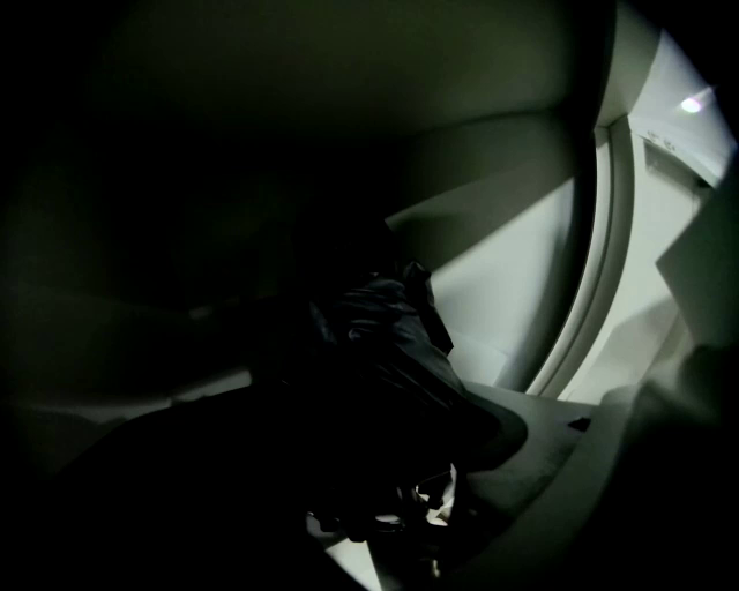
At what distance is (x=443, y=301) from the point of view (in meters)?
0.219

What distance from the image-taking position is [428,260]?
0.224 meters

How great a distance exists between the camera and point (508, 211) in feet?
0.421

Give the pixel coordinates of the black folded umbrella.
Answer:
[387,336]

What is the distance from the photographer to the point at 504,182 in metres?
0.122

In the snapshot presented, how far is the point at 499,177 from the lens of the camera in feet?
0.403

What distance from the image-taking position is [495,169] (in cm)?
12.2
